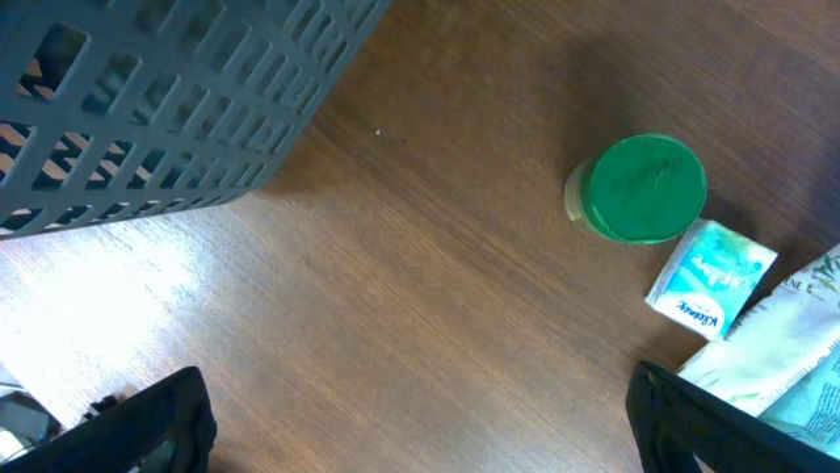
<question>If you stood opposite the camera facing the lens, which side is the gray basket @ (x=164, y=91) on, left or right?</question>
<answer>right</answer>
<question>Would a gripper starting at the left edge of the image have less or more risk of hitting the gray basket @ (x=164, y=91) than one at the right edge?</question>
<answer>more</answer>
